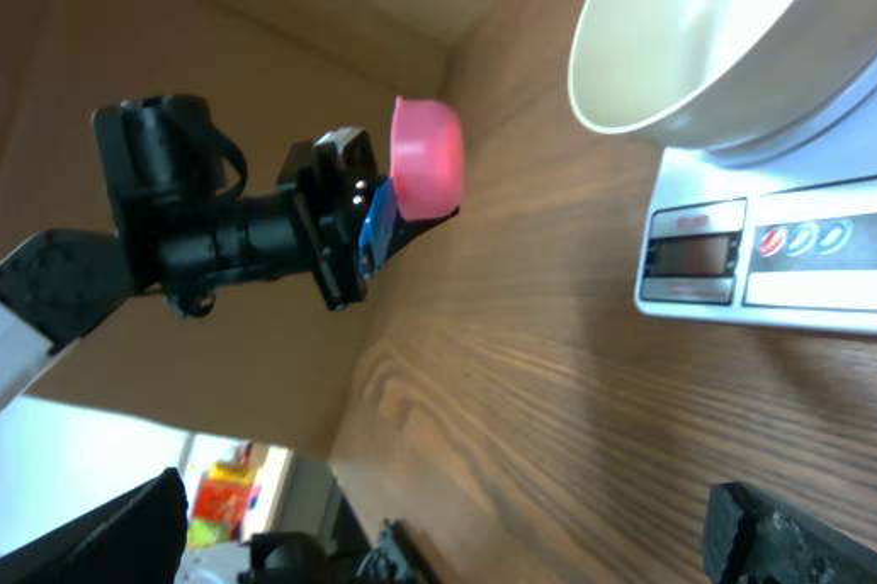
Going 9 cm along the direction the fingers point: short of the scale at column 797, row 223 still?
Answer: Yep
how far do my fingers have to go to hit the small pink plastic scoop, each way
Give it in centimeters. Positive means right and down and forward.
Answer: (-1.6, -2.6, 24.7)
sideways move needed to align with the scale? Give it in centimeters. Count right as positive.
Answer: 15.2
